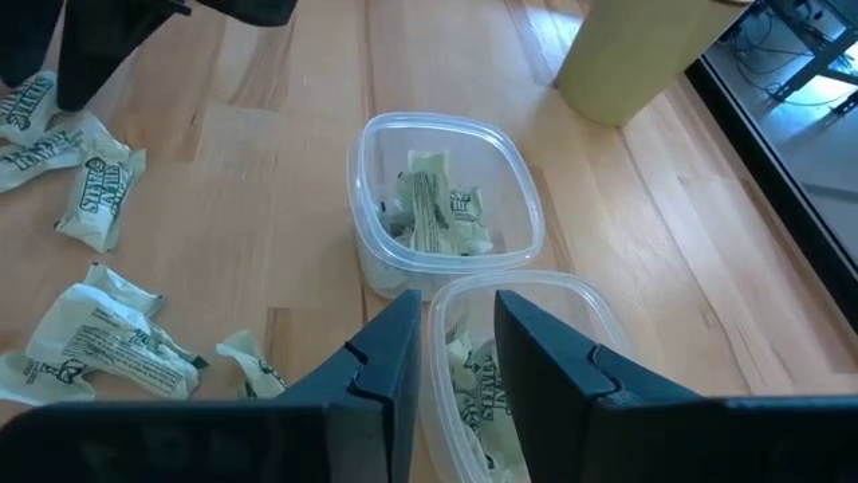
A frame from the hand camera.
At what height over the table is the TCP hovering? 4.0 inches.
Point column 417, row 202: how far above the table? 1.3 inches.
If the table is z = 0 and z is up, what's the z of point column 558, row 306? 1.9 inches.
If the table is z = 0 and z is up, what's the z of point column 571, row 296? 2.1 inches.
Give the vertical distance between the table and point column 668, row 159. 0.0 inches.
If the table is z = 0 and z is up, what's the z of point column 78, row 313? 0.7 inches.
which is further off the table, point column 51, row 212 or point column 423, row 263 Point column 423, row 263.
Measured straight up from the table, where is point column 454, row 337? 2.0 inches.
